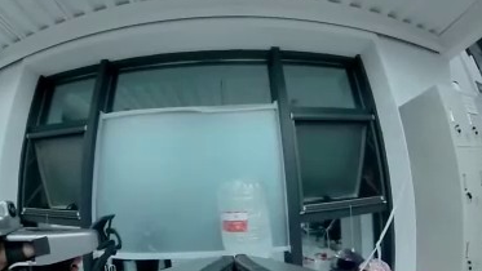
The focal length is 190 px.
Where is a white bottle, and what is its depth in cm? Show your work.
Pixel: (244, 213)
Opposite edges: (221, 222), (267, 217)
Size in the image = √((267 − 221)² + (222 − 217)²) = 46 px
Real size ≈ 22.9 cm
Depth = focal length × real size / size in the image = 190 × 22.9 / 46 = 94.6 cm
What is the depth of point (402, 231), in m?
1.289
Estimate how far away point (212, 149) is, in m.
1.552
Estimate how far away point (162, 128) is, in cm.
155.1
